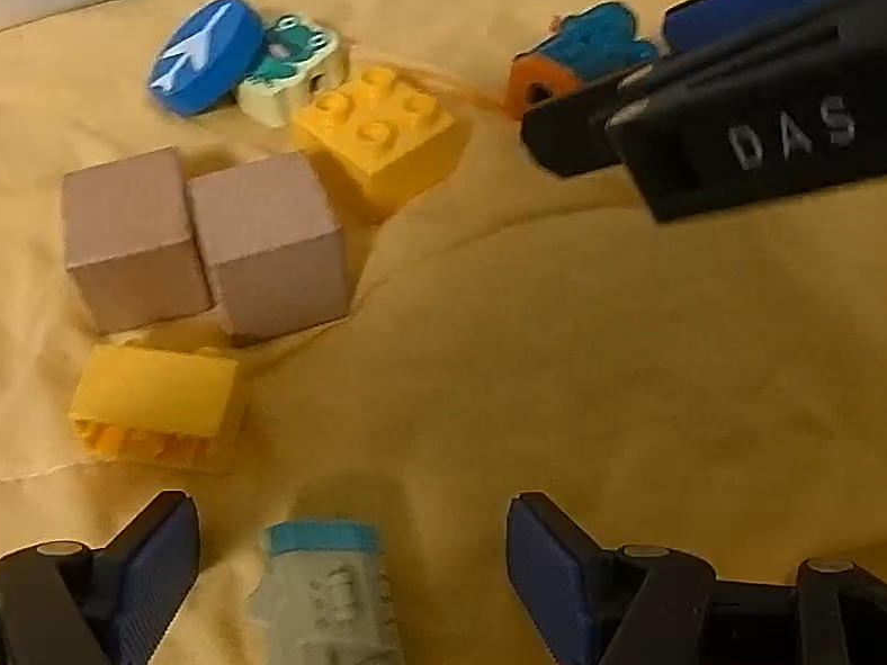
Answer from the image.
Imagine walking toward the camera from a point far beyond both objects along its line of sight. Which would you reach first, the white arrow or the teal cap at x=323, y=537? the white arrow
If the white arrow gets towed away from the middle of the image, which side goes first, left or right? left
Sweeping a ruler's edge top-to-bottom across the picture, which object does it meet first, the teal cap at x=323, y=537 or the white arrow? the white arrow
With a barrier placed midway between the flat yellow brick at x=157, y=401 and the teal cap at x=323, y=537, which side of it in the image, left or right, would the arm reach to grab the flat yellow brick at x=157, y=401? left
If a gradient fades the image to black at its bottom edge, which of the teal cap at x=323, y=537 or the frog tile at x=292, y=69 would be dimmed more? the teal cap
